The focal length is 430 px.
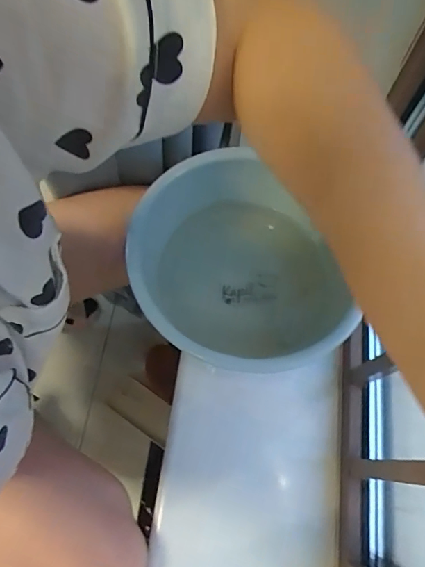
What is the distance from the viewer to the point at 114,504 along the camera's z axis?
1.677ft

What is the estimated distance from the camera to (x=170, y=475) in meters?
0.534

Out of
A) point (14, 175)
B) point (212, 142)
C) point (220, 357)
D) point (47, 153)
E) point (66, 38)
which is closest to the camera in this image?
point (66, 38)

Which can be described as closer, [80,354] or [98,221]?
[98,221]

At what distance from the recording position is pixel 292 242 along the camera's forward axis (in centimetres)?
63.7

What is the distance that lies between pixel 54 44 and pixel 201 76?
0.076m

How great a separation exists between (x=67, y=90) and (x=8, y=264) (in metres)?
0.111

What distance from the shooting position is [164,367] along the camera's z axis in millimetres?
885

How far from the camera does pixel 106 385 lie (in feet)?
2.912

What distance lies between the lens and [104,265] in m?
0.624

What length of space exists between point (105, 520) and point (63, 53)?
484mm

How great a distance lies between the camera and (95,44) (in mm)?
215

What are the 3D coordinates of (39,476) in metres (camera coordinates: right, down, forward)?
(-0.204, 0.228, 0.504)

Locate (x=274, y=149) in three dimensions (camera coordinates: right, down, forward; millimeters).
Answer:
(35, -75, 238)

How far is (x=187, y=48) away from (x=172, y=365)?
72.0cm

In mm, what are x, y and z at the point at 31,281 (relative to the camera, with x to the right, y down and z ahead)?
(-121, -2, 284)

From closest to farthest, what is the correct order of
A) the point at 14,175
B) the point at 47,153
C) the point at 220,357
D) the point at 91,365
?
the point at 14,175 → the point at 47,153 → the point at 220,357 → the point at 91,365

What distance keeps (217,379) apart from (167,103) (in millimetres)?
418

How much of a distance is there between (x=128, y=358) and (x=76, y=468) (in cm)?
38.1

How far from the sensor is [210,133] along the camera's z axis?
0.555 meters

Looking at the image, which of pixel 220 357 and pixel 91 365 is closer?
pixel 220 357

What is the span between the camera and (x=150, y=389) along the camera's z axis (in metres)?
0.879
